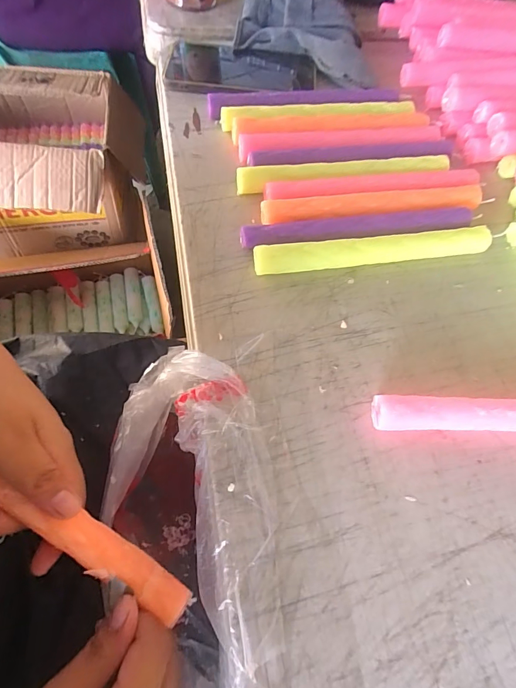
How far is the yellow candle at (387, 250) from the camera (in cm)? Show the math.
Edge pixels: (254, 262), (491, 240)
Physical span ≈ 19.2 cm
Span in the image = √((491 − 254)² + (262 − 240)²) = 238 px
Focal length ≈ 380 px
Distance = focal length × physical span / span in the image = 380 × 19.2 / 238 = 30.7 cm
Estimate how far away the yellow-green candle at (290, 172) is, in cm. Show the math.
Edge pixels: (236, 181), (449, 167)
Physical span ≈ 19.2 cm
Span in the image = √((449 − 236)² + (181 − 167)²) = 213 px
Distance = focal length × physical span / span in the image = 380 × 19.2 / 213 = 34.3 cm
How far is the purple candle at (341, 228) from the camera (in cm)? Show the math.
Edge pixels: (239, 238), (473, 218)
Physical span ≈ 19.3 cm
Span in the image = √((473 − 239)² + (238 − 218)²) = 235 px
Distance = focal length × physical span / span in the image = 380 × 19.3 / 235 = 31.2 cm
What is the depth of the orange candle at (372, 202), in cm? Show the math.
Edge pixels: (261, 213), (481, 196)
Physical span ≈ 18.9 cm
Span in the image = √((481 − 261)² + (213 − 196)²) = 221 px
Distance = focal length × physical span / span in the image = 380 × 18.9 / 221 = 32.5 cm
